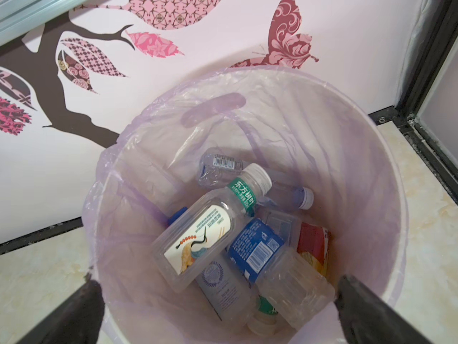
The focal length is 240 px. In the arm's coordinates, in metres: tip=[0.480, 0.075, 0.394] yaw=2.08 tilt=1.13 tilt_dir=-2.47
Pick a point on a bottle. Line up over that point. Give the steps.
Bottle: at (208, 226)
Spot straight below the gripper: (292, 329)
Error right in the image ≈ -0.057 m
Error up in the image ≈ 0.082 m
Image right, in the arm's axes = (cos(yaw), sin(yaw)) = (cos(2.08), sin(2.08)) = (-0.487, 0.873)
Image up, in the arm's axes = (-sin(yaw), cos(yaw)) = (-0.873, -0.487)
Move = error right · image right + error up · image up = -0.057 · (-0.487, 0.873) + 0.082 · (-0.873, -0.487) = (-0.044, -0.090) m
Target = tip + move = (0.480, 0.075) + (-0.044, -0.090) = (0.436, -0.015) m
Distance to move = √((-0.044)² + (-0.090)²) = 0.100 m
Lined up before moving (within 0.02 m)? 0.100 ≥ 0.02, so no
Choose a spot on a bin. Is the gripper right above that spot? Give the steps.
Bin: at (275, 116)
Spot straight below the gripper: (292, 329)
Error right in the image ≈ 0.035 m (as if seen from straight overhead; perspective puts the point's pixel left of the landing spot)
Error up in the image ≈ 0.196 m
Image right, in the arm's axes = (cos(yaw), sin(yaw)) = (cos(2.08), sin(2.08)) = (-0.487, 0.873)
Image up, in the arm's axes = (-sin(yaw), cos(yaw)) = (-0.873, -0.487)
Move = error right · image right + error up · image up = 0.035 · (-0.487, 0.873) + 0.196 · (-0.873, -0.487) = (-0.188, -0.065) m
Target = tip + move = (0.480, 0.075) + (-0.188, -0.065) = (0.292, 0.010) m
Distance to move = √((-0.188)² + (-0.065)²) = 0.199 m
Lined up (within 0.02 m)? 0.199 ≥ 0.02, so no
